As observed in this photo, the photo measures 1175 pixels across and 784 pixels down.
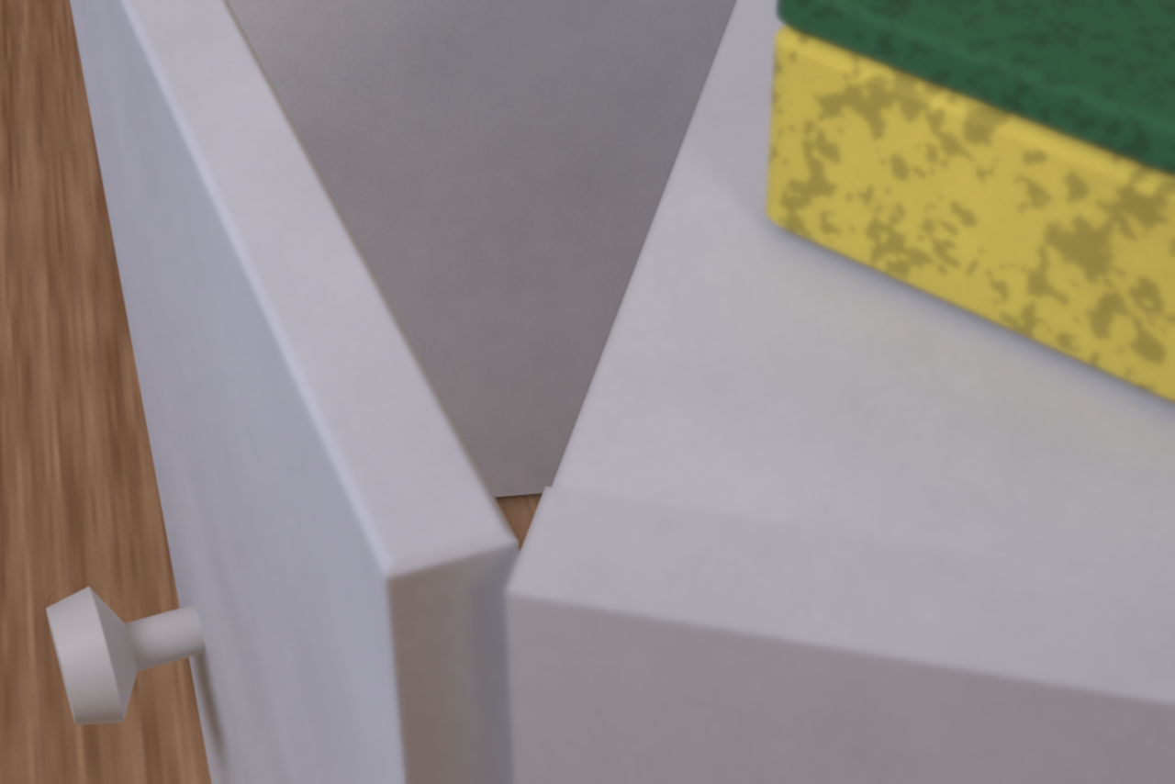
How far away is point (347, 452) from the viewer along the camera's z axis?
0.226 metres

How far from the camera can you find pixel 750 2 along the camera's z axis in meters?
0.300

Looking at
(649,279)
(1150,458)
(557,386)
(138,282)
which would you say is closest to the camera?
(1150,458)

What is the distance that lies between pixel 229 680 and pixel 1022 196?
218mm

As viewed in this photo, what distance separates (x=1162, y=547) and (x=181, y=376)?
184 millimetres

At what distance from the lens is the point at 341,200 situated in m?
0.621

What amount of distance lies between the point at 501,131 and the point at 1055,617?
1.389ft

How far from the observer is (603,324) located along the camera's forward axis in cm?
66.1

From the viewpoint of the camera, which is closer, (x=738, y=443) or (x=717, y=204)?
(x=738, y=443)

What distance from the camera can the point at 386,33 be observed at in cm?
58.8

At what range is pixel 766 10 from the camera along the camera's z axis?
29.8 cm

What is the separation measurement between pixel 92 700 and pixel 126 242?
9.4 centimetres

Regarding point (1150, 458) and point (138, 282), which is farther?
point (138, 282)

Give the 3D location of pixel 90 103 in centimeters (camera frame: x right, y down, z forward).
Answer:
(-8.9, -5.2, 38.2)

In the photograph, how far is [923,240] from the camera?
0.788 feet

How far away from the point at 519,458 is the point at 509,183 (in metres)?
0.106

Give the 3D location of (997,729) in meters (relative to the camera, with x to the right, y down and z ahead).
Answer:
(0.039, 0.032, 0.205)

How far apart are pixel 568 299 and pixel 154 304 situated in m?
0.300

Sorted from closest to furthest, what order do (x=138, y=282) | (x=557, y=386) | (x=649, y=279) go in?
(x=649, y=279), (x=138, y=282), (x=557, y=386)

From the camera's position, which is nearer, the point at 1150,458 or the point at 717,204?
the point at 1150,458

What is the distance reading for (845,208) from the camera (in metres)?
0.246

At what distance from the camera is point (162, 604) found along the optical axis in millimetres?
667

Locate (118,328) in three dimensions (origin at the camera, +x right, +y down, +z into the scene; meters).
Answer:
(-0.170, -0.023, 0.777)
